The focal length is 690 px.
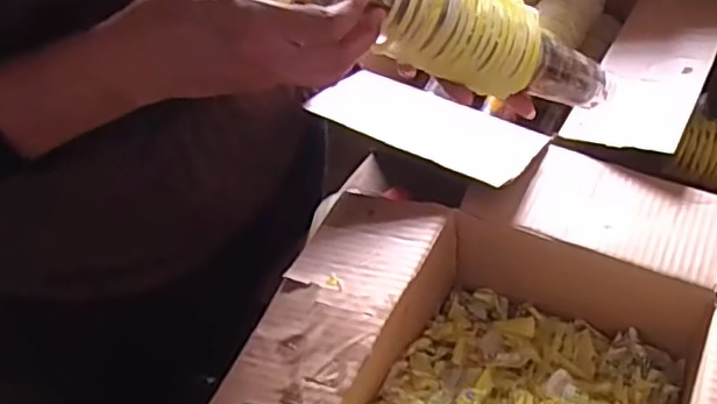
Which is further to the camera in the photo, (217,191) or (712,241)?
(217,191)

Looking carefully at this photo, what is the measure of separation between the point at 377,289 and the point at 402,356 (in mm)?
70

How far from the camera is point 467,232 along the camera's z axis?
2.081ft

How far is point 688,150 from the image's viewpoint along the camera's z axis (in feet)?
2.406

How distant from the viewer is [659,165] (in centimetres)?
74.2

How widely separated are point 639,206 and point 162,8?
43.3 centimetres

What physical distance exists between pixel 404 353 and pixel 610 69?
1.258 feet

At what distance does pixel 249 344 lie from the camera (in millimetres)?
595

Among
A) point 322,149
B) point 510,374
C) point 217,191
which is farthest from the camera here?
point 322,149

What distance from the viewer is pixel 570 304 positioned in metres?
0.637

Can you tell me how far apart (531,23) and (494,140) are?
0.207 meters

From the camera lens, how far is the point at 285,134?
70.3cm

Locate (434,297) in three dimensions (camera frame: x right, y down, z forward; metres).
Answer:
(0.074, 0.088, 0.648)

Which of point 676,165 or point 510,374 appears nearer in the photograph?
point 510,374

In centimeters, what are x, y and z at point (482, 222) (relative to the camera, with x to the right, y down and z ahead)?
(11.6, 1.9, 62.6)

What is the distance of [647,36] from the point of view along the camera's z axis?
763mm

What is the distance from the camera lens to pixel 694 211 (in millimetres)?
590

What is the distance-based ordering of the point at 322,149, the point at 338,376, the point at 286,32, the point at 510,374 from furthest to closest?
the point at 322,149 → the point at 510,374 → the point at 338,376 → the point at 286,32

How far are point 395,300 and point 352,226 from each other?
10.2cm

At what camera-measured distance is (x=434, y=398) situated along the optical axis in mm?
568

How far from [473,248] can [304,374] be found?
194 mm

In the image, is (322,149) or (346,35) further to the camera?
(322,149)

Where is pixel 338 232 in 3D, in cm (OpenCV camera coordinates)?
(-1.5, 2.6, 64.1)
